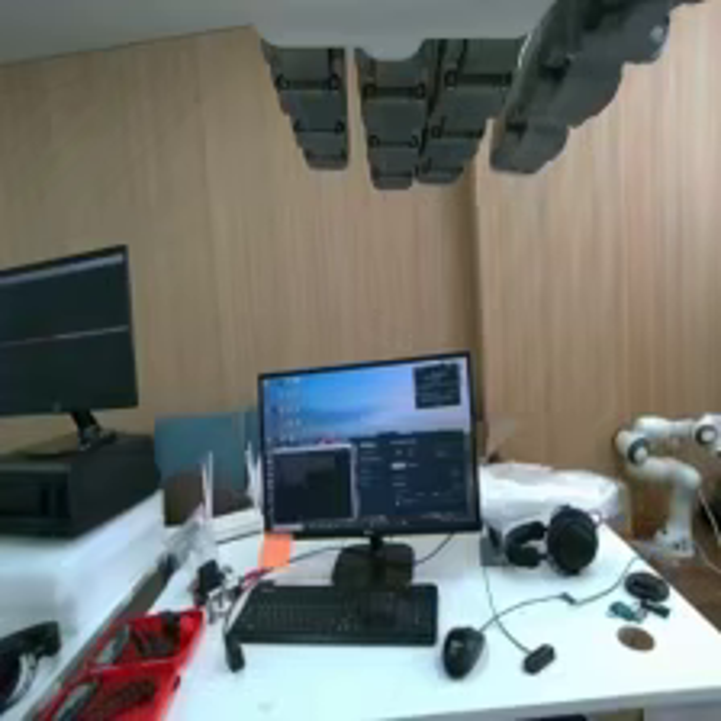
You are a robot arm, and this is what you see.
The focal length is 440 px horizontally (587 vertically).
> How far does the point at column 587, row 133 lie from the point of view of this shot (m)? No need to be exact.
2.5 m
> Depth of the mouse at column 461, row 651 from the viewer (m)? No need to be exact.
0.8 m
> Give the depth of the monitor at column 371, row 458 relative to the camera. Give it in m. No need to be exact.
1.1 m
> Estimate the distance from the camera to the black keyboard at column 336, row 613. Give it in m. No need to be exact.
1.0 m
